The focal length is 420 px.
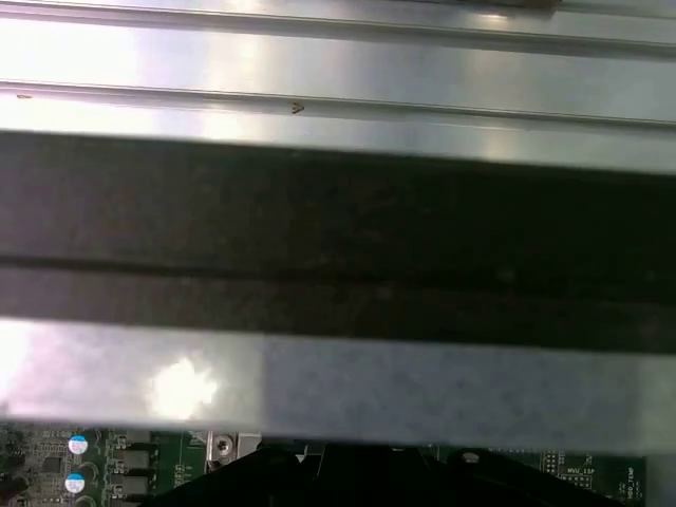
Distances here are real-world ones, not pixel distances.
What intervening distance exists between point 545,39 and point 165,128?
0.634ft

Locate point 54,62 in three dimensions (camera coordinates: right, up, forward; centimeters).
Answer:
(-13.7, 9.5, 20.2)

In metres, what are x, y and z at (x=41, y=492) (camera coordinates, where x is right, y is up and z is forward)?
(-0.120, -0.096, 0.170)

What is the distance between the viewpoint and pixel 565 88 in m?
0.207

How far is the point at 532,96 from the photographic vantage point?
20.7 cm

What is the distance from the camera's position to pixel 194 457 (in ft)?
0.562

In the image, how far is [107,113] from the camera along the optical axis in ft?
0.671

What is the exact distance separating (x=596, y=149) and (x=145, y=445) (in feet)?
0.819

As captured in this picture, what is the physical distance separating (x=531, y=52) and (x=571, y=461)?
191 millimetres

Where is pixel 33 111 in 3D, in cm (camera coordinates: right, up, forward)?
(-14.8, 7.2, 20.3)

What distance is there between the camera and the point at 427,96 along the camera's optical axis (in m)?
0.206

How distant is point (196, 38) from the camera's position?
20.4 cm

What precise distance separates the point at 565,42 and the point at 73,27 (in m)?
0.244

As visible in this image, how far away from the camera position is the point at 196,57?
8.04 inches

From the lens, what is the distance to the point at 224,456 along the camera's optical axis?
0.553ft

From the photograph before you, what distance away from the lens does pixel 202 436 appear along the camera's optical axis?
17.1cm

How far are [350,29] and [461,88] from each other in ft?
0.205

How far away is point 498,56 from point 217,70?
0.457 feet
